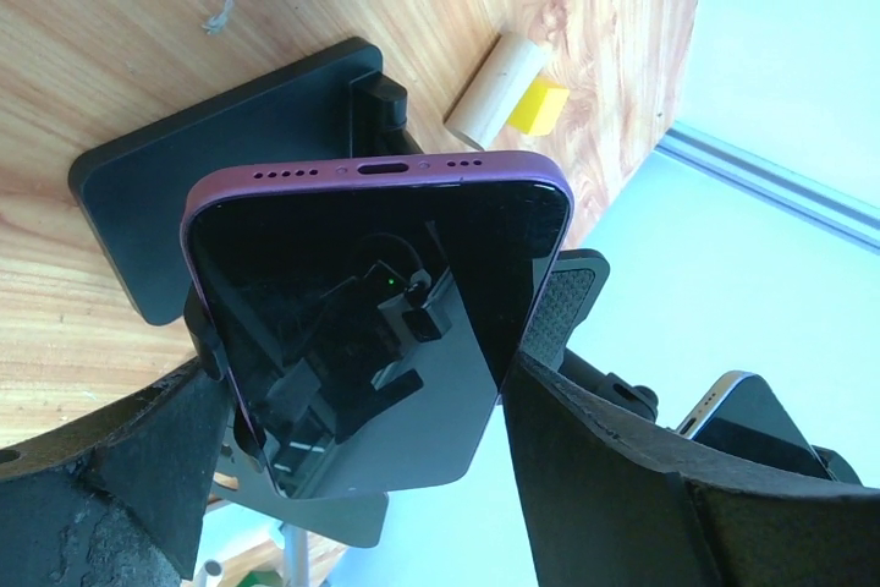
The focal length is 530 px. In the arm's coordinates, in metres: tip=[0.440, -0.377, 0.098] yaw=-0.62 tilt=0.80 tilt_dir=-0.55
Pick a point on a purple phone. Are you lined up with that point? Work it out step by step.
Purple phone: pixel (370, 262)
Going straight down, the gripper lands at: (366, 360)
Offset right in the picture ≈ -0.010 m
Offset up in the picture ≈ 0.052 m
Picture right, in the arm's axes = (cos(yaw), sin(yaw)) = (cos(-0.62), sin(-0.62)) = (0.814, -0.581)
Picture up, in the arm's axes = (-sin(yaw), cos(yaw)) = (0.581, 0.814)
Move = offset right × picture right + offset up × picture up = -0.010 × (0.814, -0.581) + 0.052 × (0.581, 0.814) = (0.022, 0.048) m
New position = tip + move = (0.440, -0.377) + (0.022, 0.048) = (0.462, -0.329) m
Distance to move = √(0.022² + 0.048²) = 0.053 m
Lined up (within 0.02 m)? 0.053 ≥ 0.02, so no
